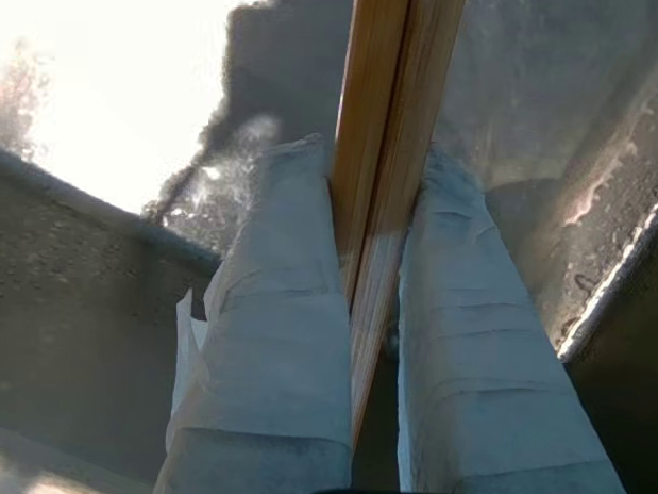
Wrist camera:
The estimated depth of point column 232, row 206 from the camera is 41.6 cm.
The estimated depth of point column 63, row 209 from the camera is 38.2 cm.
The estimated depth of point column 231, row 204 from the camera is 41.5 cm.
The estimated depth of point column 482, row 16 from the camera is 40.5 cm.
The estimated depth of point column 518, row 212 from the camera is 44.2 cm.
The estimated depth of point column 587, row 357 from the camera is 46.0 cm.
